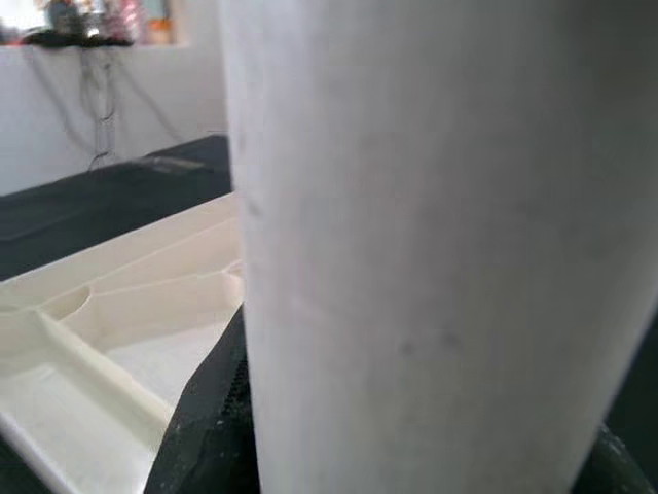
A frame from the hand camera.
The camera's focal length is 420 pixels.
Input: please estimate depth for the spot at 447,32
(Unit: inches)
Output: 1.6 inches
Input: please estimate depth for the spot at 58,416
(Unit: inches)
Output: 8.1 inches
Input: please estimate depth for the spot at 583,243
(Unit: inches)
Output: 1.9 inches
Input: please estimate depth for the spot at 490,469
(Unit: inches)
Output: 2.3 inches
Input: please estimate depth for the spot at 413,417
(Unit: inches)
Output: 2.2 inches
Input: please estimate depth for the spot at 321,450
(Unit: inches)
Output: 2.4 inches
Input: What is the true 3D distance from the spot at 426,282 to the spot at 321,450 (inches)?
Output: 1.2 inches
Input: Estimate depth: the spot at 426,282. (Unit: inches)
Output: 1.9 inches
